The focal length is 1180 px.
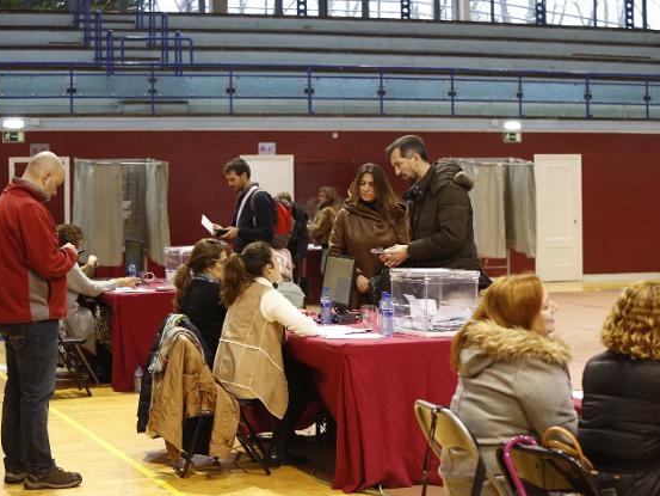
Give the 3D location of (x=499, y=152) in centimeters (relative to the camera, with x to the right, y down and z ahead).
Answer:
(240, -135, 1663)

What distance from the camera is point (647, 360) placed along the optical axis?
3543 mm

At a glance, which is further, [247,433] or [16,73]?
[16,73]

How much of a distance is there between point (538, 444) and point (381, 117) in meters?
12.4

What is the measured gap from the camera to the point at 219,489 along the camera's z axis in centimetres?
582

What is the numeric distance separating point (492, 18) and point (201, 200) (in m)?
9.17

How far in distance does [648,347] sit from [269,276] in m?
2.86

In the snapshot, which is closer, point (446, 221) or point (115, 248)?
point (446, 221)

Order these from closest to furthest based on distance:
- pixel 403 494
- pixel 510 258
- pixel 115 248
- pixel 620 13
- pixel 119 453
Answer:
1. pixel 403 494
2. pixel 119 453
3. pixel 115 248
4. pixel 510 258
5. pixel 620 13

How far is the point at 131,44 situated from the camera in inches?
698

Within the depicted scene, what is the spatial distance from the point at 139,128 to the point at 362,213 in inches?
344

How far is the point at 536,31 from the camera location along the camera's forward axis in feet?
67.5

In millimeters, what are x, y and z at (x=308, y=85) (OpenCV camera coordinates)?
(-286, -2158, 15638)

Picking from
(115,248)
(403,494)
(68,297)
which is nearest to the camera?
(403,494)

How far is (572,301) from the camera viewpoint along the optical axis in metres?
15.3

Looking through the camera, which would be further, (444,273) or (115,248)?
(115,248)

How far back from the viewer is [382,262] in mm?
6669

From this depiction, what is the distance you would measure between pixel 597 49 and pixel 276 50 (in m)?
5.95

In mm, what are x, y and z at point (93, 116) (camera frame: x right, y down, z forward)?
(-2969, -1650, 14812)

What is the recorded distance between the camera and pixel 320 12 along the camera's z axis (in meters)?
21.6

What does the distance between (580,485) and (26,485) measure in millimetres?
3235

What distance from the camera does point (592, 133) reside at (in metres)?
17.3

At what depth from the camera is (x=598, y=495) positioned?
3.44m
